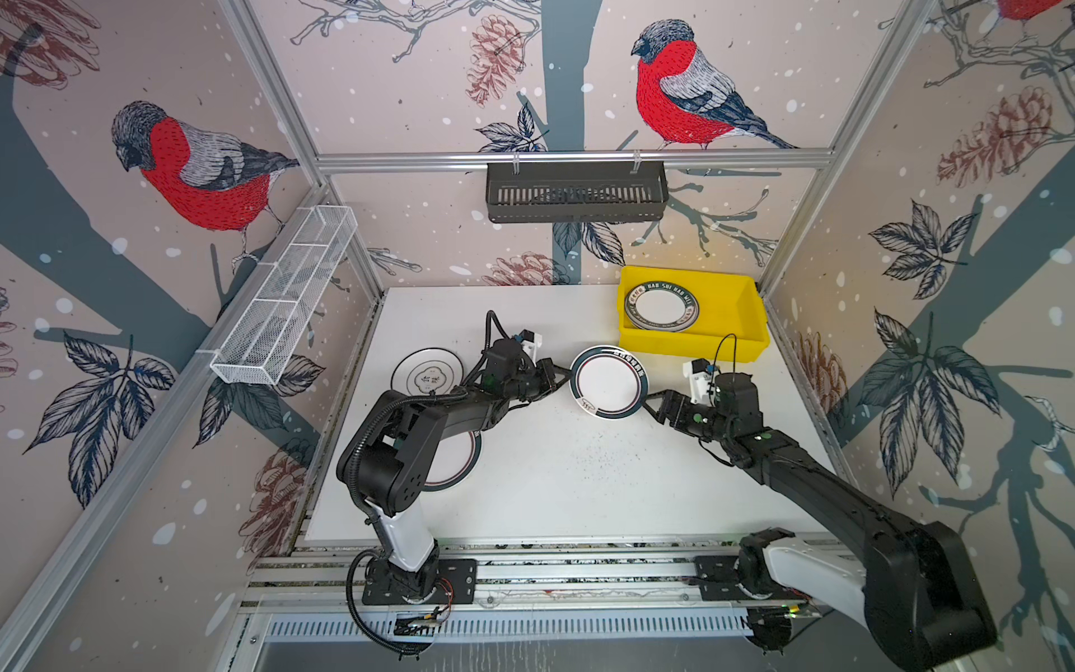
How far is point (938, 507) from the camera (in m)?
0.708
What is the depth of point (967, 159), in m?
0.649
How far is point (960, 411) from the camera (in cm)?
66.2
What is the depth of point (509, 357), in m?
0.754
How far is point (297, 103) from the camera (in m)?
0.877
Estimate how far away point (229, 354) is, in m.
0.671
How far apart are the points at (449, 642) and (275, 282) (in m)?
0.724
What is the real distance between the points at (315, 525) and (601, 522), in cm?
57.4
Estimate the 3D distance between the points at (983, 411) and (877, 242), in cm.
36.7
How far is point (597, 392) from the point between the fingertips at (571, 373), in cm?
7.3
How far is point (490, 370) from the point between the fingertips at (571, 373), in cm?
22.7
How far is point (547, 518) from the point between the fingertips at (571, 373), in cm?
30.2
